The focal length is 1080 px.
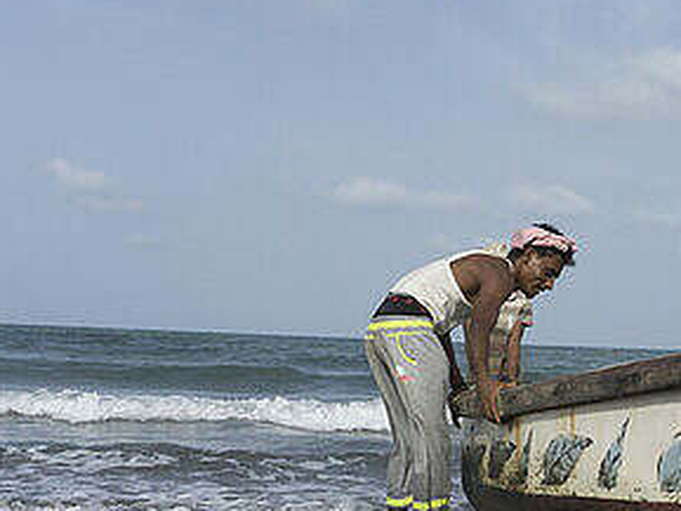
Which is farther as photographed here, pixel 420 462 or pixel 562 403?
pixel 420 462

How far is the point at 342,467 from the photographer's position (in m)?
9.45

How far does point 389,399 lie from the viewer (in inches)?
217

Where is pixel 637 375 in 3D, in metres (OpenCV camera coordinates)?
(0.98, 0.40, 3.44)

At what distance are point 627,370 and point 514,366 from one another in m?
4.17

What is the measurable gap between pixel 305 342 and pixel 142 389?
24.8m

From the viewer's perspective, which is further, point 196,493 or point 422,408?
point 196,493

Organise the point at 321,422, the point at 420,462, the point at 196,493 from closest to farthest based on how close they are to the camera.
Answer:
the point at 420,462, the point at 196,493, the point at 321,422

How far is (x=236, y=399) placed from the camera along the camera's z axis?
19.3 meters

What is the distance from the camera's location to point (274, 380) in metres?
23.4

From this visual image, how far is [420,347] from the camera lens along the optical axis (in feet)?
17.3

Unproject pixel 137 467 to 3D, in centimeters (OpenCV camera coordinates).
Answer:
(-160, 172, 907)

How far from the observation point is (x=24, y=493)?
751 cm

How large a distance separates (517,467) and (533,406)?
1.21 ft

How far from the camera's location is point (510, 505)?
479 cm

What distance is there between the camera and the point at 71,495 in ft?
24.4

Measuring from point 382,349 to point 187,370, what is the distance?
1996cm

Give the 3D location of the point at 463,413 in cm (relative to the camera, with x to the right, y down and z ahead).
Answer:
(64, 83, 558)

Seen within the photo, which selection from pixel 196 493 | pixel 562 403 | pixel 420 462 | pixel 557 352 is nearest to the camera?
pixel 562 403

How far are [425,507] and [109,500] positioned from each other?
2.86 m

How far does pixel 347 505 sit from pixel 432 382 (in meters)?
2.17

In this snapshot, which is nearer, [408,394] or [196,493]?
[408,394]

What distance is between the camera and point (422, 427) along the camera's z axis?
525 centimetres
